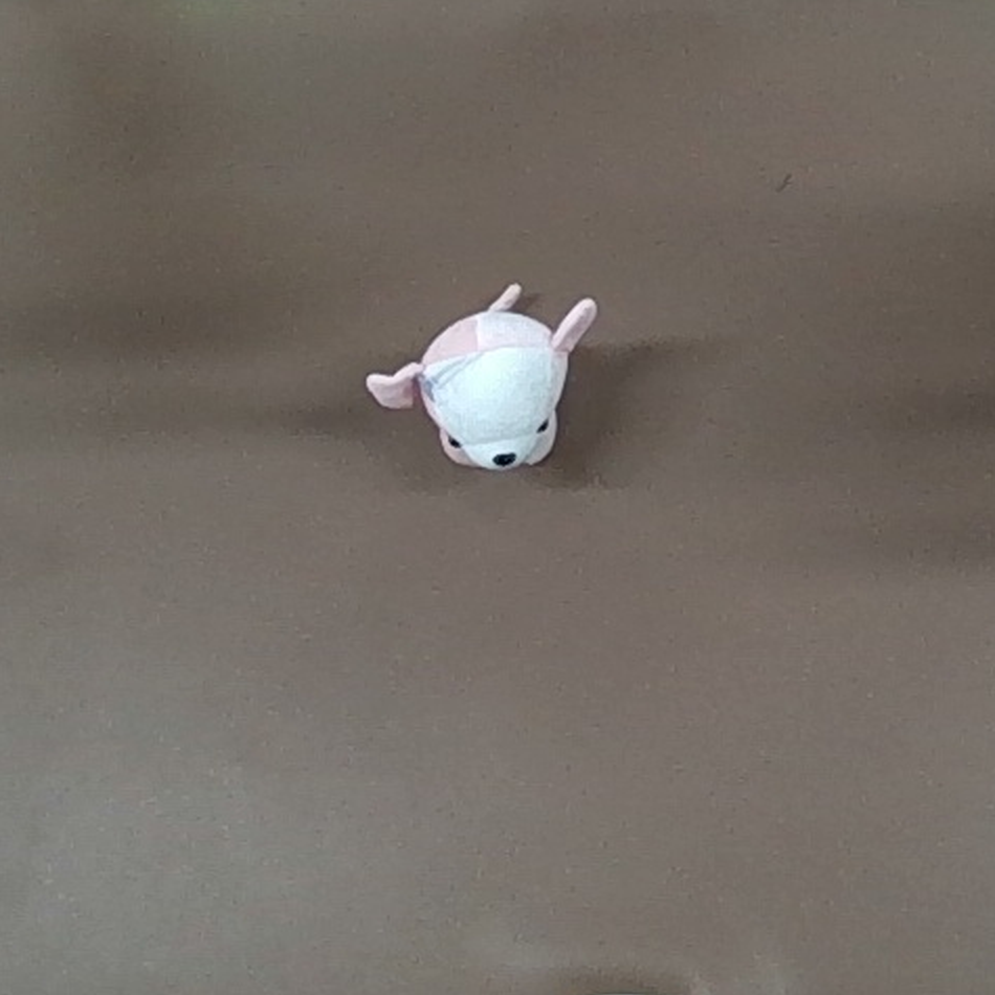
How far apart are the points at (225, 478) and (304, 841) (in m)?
0.289
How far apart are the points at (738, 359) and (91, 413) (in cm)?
53.3
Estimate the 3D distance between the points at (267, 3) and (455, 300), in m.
0.349
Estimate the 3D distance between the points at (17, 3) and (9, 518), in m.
0.493
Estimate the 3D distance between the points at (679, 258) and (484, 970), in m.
0.573
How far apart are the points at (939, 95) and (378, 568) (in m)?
0.634
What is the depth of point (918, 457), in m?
1.105
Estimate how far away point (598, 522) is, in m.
1.094
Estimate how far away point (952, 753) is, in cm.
102.7
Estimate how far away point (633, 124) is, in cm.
121.8
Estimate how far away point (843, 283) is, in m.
1.161
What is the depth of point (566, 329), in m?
0.985
